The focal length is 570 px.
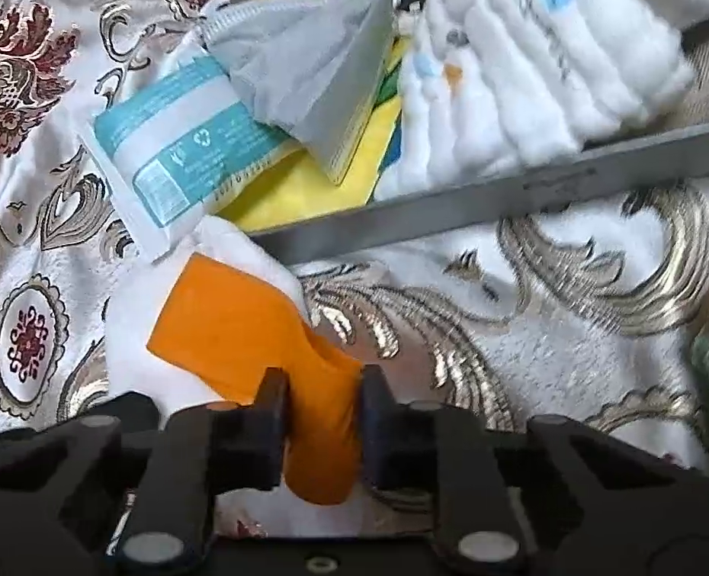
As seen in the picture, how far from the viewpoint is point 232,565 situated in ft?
0.182

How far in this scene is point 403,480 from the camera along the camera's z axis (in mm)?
95

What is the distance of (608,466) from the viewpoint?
0.078 metres

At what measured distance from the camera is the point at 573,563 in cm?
5.2

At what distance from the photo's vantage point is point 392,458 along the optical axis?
0.095 m

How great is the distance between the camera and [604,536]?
0.183 feet

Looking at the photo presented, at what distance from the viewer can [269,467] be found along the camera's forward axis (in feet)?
0.316

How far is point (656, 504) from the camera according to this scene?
60 millimetres

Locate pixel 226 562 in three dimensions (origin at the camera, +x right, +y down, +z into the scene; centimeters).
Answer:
(-1.4, 3.0, 5.6)

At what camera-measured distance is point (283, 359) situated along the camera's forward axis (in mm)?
141
